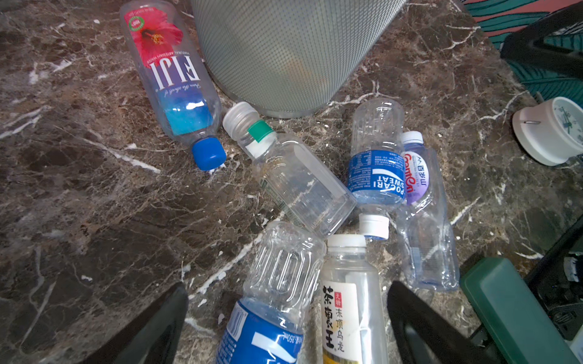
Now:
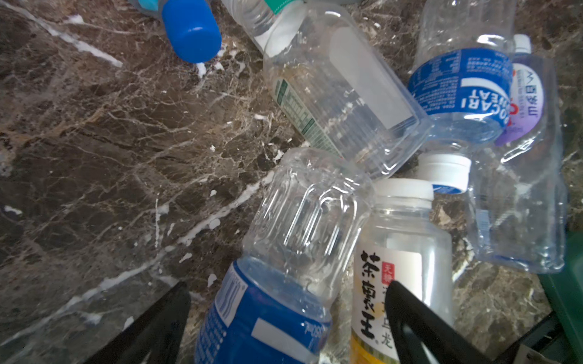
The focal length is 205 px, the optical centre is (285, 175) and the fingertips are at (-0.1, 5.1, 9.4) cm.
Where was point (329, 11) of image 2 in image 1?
[288, 139]
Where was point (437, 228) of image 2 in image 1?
[369, 265]
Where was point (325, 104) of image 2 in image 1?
[290, 191]
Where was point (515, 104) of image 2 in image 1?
[413, 177]
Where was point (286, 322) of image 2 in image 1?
[272, 334]
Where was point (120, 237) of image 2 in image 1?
[157, 291]
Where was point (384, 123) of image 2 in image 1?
[326, 200]
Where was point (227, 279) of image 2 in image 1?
[234, 311]
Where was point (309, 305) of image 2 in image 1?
[286, 323]
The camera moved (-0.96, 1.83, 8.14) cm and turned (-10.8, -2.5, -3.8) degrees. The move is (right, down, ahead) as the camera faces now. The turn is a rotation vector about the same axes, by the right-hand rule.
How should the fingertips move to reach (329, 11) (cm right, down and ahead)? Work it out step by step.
Same point in image 1: (288, 139)
Lens distortion: small
Corrected for the turn = (288, 139) rotated by (10.8, 2.5, 3.8) degrees = (301, 98)
Parallax in y = 98 - 11 = 87 px
Pixels from centre = 98 - 175 = -77 px
Depth = (focal length · move down - pixels from centre · move ahead) / parallax = (205 · 1.83 - (-77) · 8.14) / 87 = (375.15 - (-626.78)) / 87 = 1001.93 / 87 = 11.5 cm
Right of the camera ≈ 2.5 cm
Down from the camera ≈ -8.6 cm
From the fingertips = (right, down, depth) - fingertips = (2.5, -8.6, 11.5) - (-0.1, 5.1, 9.4) = (2.6, -13.7, 2.1) cm
Between the fingers? no
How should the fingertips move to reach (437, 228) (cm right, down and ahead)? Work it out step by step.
Same point in image 1: (369, 265)
Lens distortion: small
Corrected for the turn = (369, 265) rotated by (10.8, 2.5, 3.8) degrees = (369, 228)
Parallax in x = 369 - 437 = -68 px
Pixels from centre = 369 - 285 = 84 px
Depth = (focal length · move right - pixels from centre · move ahead) / parallax = (205 · (-0.96) - 84 · 8.14) / (-68) = (-196.8 - 683.76) / (-68) = -880.56 / (-68) = 12.9 cm
Right of the camera ≈ 9.6 cm
Down from the camera ≈ 3.2 cm
From the fingertips = (right, down, depth) - fingertips = (9.6, 3.2, 12.9) - (-0.1, 5.1, 9.4) = (9.7, -1.9, 3.5) cm
Between the fingers? no
